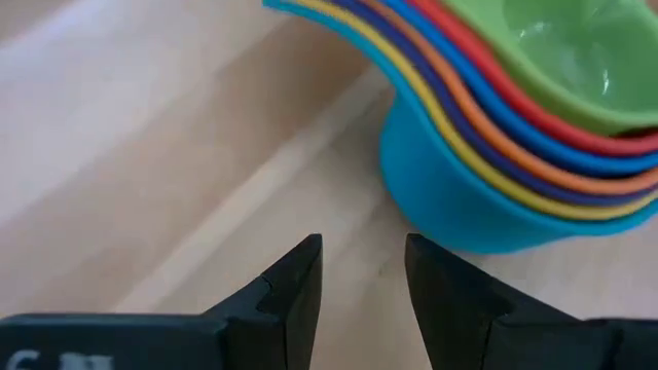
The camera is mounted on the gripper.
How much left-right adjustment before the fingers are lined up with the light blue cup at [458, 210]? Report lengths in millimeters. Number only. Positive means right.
+30
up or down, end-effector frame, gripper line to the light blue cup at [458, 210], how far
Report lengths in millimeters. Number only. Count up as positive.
+13
